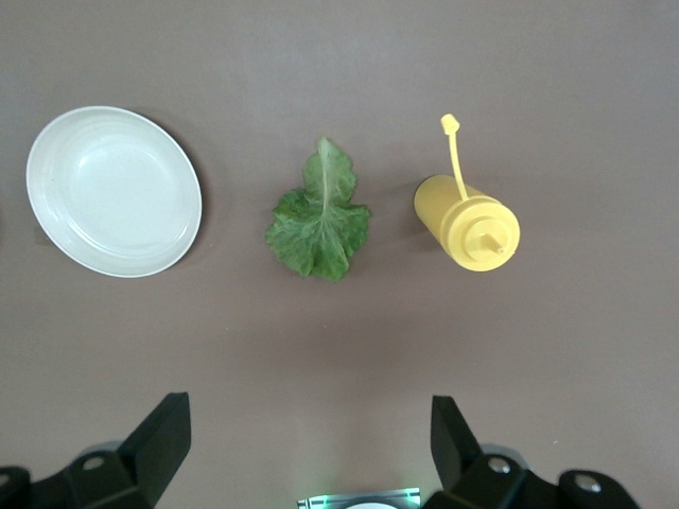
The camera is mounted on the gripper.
Answer with one object name: which is closer to the gripper's fingertips, the green lettuce leaf or the yellow squeeze bottle?
the yellow squeeze bottle
Which is it for the yellow squeeze bottle to reach the cream-white plate at x=114, y=190: farther from the camera, or closer to it?
farther
Down or up in the image: which way moves the gripper toward the cream-white plate at x=114, y=190?
up
Does the cream-white plate at x=114, y=190 sit right of your fingertips?
no
